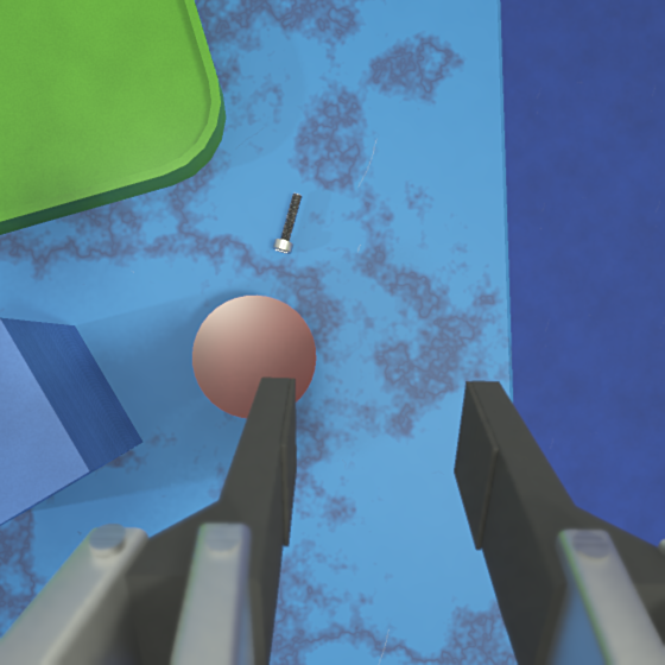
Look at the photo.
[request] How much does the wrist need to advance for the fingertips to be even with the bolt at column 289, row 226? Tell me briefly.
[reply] 11.1 centimetres in the pointing direction.
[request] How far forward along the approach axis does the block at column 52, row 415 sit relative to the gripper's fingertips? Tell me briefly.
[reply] 3.6 centimetres forward.
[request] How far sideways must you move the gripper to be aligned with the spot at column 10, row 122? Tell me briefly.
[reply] Best guess: 13.5 centimetres left.
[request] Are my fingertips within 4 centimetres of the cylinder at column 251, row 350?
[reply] Nope
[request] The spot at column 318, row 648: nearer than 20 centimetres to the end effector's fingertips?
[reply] Yep
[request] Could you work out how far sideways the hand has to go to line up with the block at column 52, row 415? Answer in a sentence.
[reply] It comes to 9.2 centimetres left.
